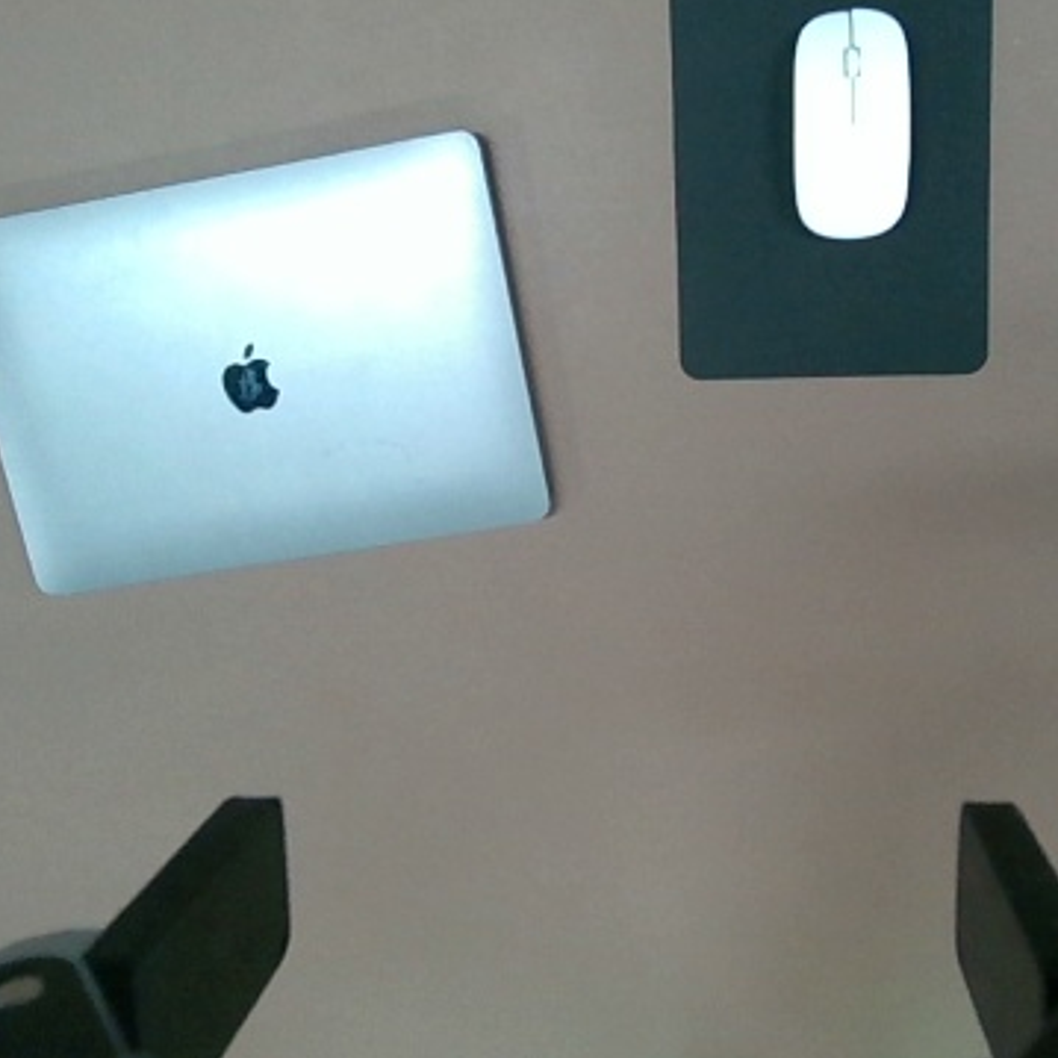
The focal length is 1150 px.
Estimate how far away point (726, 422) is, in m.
0.626
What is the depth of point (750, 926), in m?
0.680
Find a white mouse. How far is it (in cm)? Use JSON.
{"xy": [850, 51], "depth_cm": 56.7}
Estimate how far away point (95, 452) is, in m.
0.641
